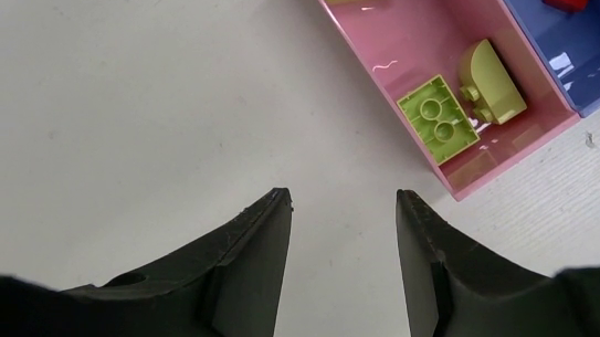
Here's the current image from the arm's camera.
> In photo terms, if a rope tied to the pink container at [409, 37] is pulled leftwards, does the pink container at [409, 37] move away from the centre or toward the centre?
toward the centre
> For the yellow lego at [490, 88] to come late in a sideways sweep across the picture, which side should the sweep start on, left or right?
left
